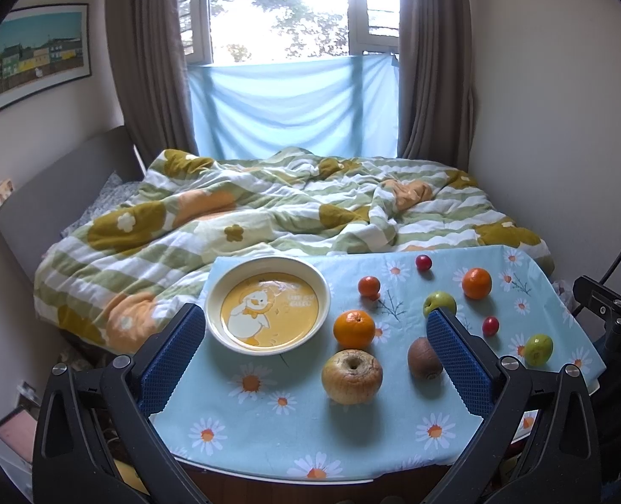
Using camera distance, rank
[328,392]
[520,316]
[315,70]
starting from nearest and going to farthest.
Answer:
[328,392]
[520,316]
[315,70]

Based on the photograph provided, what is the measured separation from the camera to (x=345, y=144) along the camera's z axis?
157.3 cm

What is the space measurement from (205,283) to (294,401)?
0.284 meters

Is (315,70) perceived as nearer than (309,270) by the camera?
No

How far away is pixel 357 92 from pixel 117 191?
4.922 feet

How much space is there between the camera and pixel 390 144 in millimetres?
1576

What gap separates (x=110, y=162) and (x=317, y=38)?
1429 millimetres

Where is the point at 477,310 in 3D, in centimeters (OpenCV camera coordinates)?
(28.8, 10.8, 38.3)

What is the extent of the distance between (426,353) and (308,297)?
0.694 feet

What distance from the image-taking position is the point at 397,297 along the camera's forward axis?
1.413 feet

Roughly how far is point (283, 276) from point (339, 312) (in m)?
0.126

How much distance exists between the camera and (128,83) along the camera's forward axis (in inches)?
41.40

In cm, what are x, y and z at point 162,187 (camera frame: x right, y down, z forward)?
(-66.5, -27.4, 101.6)

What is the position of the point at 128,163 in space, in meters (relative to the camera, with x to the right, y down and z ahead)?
(-1.153, -0.527, 1.291)

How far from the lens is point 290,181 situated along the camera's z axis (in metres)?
1.157

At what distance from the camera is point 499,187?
1.051 metres

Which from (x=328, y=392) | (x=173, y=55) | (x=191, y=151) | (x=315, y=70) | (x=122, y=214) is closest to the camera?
(x=328, y=392)

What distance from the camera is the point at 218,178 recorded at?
3.214ft

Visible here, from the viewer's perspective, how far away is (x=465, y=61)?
978mm

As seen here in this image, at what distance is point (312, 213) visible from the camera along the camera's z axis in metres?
0.905

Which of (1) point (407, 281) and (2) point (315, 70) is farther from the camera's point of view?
(2) point (315, 70)

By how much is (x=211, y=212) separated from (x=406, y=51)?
1287mm

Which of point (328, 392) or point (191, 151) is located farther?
point (191, 151)
